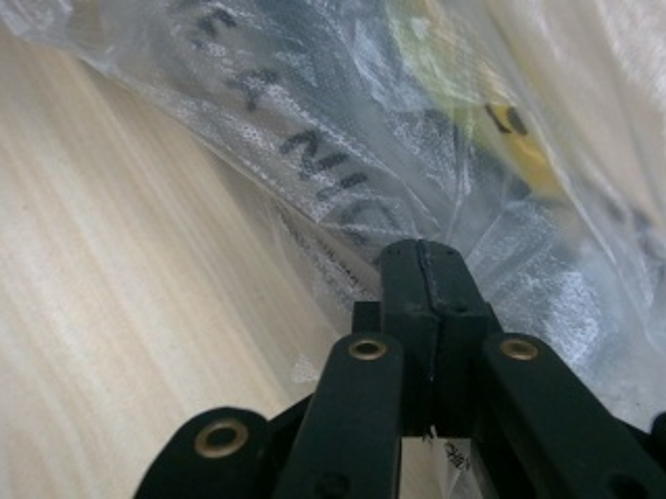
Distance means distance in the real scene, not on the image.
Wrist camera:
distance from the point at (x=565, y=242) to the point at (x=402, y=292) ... 116 mm.
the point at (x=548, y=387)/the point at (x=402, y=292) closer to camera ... The point at (x=548, y=387).
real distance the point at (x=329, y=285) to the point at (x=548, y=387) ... 113 mm.
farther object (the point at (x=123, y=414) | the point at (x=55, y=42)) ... The point at (x=55, y=42).
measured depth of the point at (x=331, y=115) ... 176 mm.
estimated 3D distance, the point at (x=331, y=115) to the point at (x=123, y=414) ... 127 mm.
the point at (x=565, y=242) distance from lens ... 170 mm.
